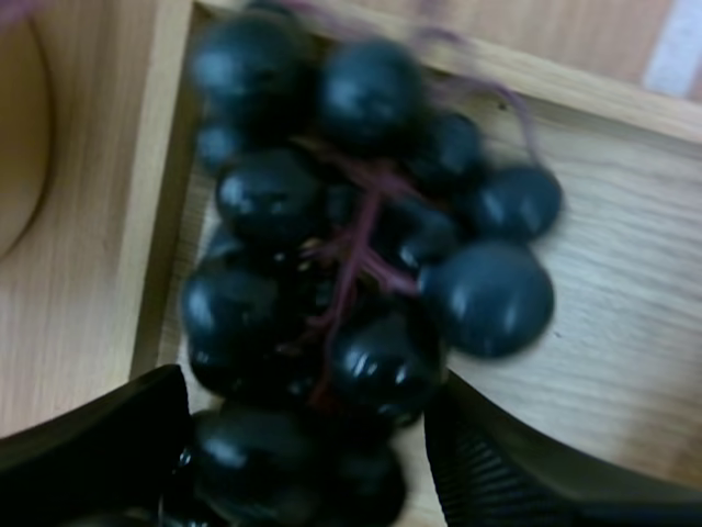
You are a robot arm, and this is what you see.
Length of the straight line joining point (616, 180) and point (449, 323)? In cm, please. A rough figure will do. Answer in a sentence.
It comes to 7 cm.
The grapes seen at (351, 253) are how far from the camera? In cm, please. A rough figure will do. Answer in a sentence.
It's roughly 9 cm from the lens.
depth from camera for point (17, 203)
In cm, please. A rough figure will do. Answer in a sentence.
It's 13 cm away.
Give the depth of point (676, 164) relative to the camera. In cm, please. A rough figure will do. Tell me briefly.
About 11 cm.
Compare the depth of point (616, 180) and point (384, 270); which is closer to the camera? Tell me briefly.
Point (384, 270), I think.
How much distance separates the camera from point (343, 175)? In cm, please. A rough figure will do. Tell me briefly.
Roughly 9 cm.
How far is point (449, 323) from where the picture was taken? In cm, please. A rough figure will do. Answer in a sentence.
It's 8 cm away.
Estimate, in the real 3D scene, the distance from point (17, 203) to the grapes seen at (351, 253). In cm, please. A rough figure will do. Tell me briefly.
Close to 11 cm.
